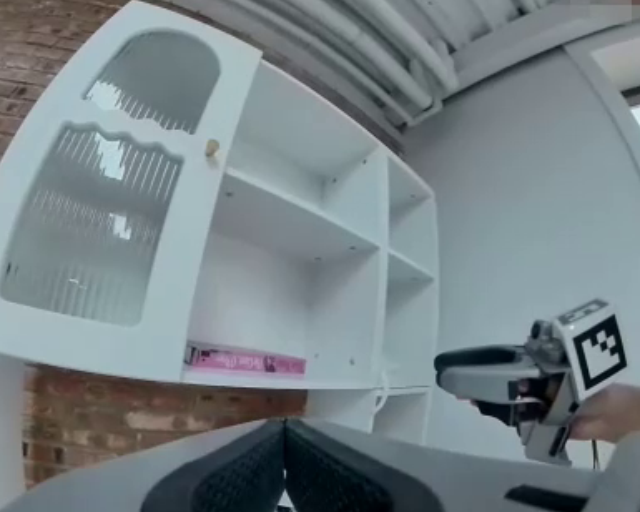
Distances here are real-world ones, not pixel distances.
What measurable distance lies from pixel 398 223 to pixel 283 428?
0.951 m

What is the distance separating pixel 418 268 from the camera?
70.1 cm

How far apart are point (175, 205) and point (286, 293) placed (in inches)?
16.87

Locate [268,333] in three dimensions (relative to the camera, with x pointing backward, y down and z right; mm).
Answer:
(-619, 200, -132)

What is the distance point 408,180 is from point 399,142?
891 millimetres

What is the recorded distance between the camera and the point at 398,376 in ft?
2.062

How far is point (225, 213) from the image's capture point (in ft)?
1.655

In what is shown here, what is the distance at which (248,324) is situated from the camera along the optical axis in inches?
23.19

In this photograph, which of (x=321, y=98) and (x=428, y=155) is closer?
(x=321, y=98)

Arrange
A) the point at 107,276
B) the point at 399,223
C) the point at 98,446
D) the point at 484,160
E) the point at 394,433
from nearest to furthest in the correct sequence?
the point at 107,276 → the point at 98,446 → the point at 394,433 → the point at 399,223 → the point at 484,160

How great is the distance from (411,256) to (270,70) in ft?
2.279

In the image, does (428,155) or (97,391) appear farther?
(428,155)

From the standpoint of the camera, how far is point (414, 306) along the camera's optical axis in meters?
0.794

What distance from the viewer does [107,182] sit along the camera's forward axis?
25.6 cm

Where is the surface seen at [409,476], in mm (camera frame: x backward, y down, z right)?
(-55, 62, 29)

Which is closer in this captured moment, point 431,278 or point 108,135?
point 108,135

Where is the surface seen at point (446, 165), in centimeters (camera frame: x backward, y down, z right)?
(-129.1, -49.1, 67.0)

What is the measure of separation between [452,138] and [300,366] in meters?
1.428

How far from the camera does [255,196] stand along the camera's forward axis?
0.445 metres

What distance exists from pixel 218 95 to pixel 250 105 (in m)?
0.238

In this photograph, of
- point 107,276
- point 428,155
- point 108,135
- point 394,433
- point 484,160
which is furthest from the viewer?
point 428,155

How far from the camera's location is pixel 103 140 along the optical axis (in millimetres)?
260

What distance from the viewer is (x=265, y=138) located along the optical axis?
0.707 meters
